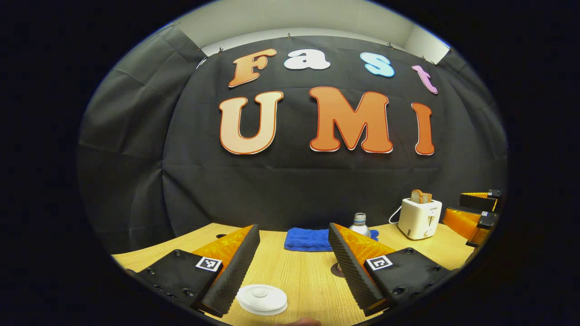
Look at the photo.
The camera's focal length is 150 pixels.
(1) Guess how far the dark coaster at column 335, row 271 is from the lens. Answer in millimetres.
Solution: 278 millimetres
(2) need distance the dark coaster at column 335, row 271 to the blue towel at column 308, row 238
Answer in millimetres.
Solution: 205 millimetres
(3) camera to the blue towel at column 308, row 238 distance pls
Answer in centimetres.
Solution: 47.5 centimetres
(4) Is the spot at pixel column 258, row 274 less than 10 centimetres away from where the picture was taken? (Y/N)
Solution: N
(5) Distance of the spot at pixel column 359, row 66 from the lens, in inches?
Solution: 20.4 inches
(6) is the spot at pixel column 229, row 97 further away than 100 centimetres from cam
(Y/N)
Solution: N
